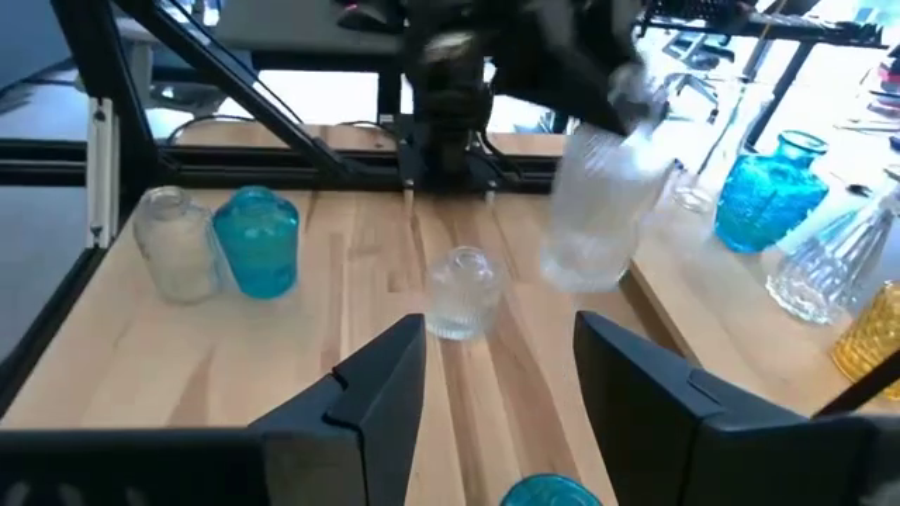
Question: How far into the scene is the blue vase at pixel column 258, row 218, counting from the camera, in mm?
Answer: about 383 millimeters

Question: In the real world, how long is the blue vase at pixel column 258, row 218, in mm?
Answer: about 102 millimeters

